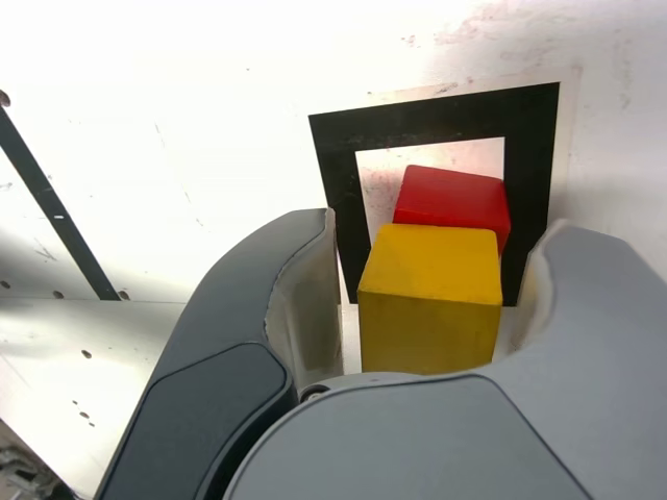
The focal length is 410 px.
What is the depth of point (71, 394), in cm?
39.7
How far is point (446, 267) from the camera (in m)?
0.126
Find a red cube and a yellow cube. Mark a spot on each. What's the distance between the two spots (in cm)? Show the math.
Red cube: at (436, 197), depth ≈ 15.5 cm
Yellow cube: at (429, 286), depth ≈ 12.0 cm
Gap in the image plane ≈ 3.3 cm
Depth gap = 15.5 - 12.0 = 3.5 cm
Straight-line distance = √(gap in the image plane² + depth gap²) = √(3.3² + 3.5²) = 4.8 cm
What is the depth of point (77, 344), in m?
0.340
